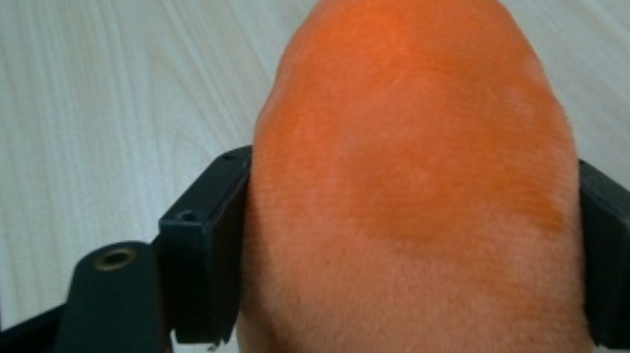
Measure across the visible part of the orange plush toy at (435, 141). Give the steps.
Real size ≈ 6.3 cm
Edge pixels: (254, 141), (573, 141)
Apparent size = 573 − 254 = 319 px
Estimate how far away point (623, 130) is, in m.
0.135
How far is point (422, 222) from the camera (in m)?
0.066
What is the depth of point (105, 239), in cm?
13.7
